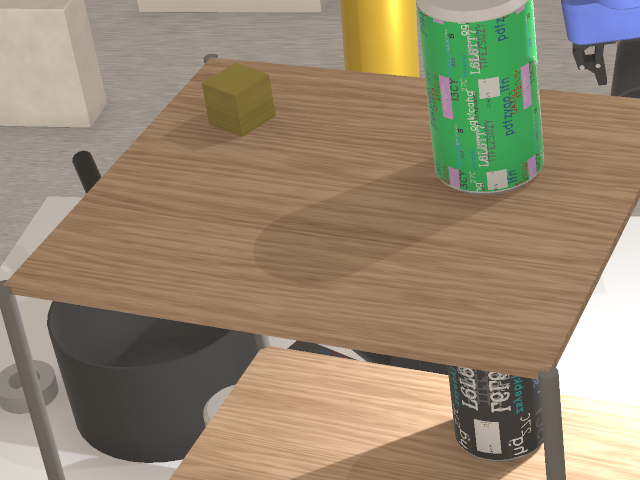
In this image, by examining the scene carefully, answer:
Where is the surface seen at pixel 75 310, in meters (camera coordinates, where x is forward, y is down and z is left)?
(1.788, 0.069, 0.240)

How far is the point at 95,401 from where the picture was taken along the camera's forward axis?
66.47 inches

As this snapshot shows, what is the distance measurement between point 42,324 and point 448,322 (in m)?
1.010

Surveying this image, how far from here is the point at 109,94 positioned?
4.121 m

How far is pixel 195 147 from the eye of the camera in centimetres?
116.8

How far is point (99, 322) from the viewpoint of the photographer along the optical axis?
5.974 feet

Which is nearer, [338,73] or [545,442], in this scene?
[545,442]

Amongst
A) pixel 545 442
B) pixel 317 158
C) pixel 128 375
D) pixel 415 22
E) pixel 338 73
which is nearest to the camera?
pixel 545 442

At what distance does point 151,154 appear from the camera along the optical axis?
1.168 metres

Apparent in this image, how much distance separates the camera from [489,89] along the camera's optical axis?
1.034 metres

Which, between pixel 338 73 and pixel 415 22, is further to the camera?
pixel 415 22

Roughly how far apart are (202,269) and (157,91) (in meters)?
3.086

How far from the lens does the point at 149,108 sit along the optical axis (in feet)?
13.265

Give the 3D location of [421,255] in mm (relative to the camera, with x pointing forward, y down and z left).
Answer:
(1035, 9, -58)

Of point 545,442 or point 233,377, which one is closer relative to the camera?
point 545,442

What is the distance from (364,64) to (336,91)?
0.975ft

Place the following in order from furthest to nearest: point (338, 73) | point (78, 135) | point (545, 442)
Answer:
point (78, 135), point (338, 73), point (545, 442)

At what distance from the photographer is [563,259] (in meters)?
1.014

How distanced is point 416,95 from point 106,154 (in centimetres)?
276.3

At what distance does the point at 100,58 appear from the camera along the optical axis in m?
4.274

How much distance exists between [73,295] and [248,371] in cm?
35.4

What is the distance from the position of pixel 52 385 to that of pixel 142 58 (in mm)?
2510

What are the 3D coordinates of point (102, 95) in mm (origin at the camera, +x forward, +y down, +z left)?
(4052, -322, 484)
